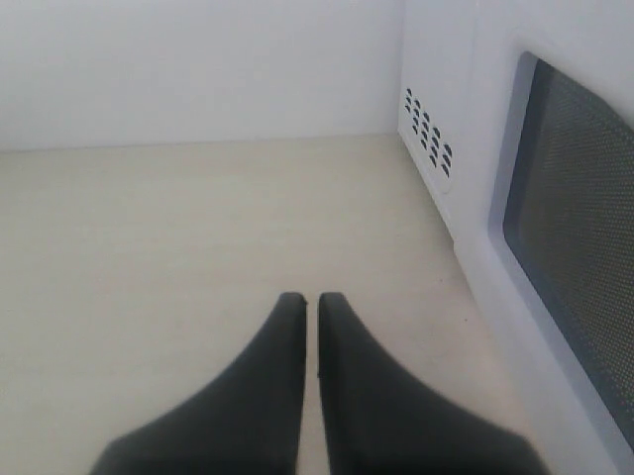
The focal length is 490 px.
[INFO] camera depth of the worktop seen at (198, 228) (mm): 505
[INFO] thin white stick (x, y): No thin white stick in view
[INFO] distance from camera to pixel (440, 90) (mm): 450
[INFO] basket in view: No
